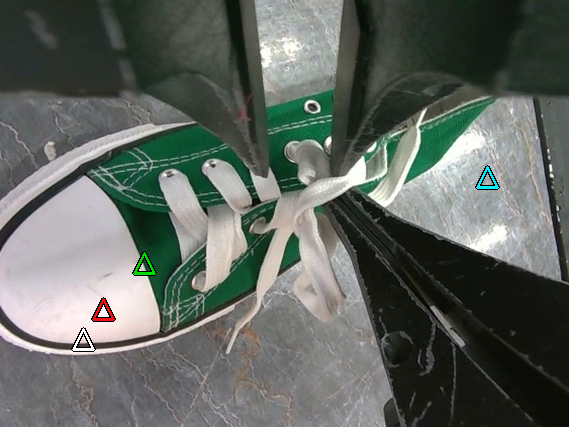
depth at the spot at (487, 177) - 31 cm
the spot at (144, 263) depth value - 15 cm
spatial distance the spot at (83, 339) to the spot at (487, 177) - 29 cm
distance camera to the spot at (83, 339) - 15 cm
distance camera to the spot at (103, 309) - 15 cm
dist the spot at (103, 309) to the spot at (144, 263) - 2 cm
